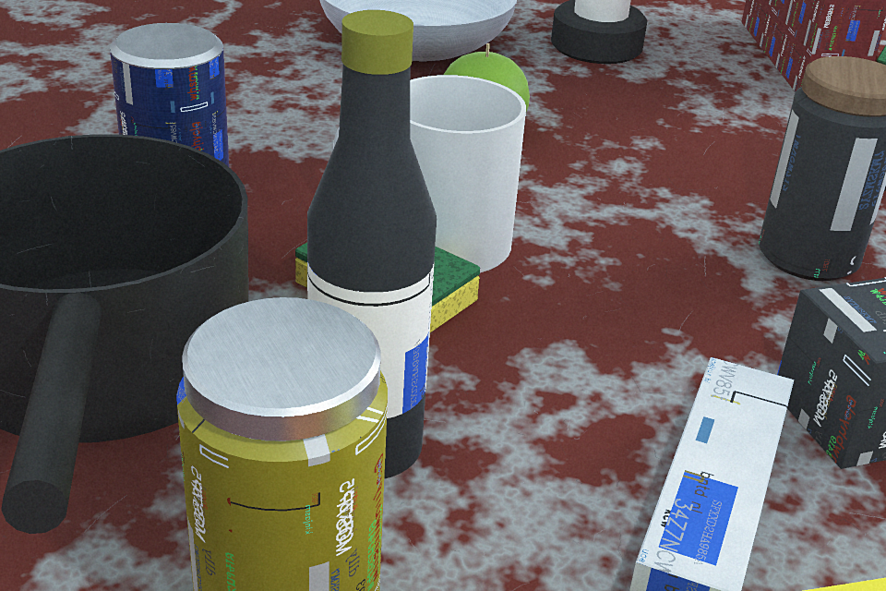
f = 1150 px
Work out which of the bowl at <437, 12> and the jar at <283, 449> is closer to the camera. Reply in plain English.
Of the two, the bowl at <437, 12> and the jar at <283, 449>, the one nearest the camera is the jar.
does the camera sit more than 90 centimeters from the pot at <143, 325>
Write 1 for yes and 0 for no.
0
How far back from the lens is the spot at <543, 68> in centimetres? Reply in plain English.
The spot at <543, 68> sits 105.3 centimeters from the camera.
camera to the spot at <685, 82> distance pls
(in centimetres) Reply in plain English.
Measured from the camera, the spot at <685, 82> is 104.6 centimeters away.
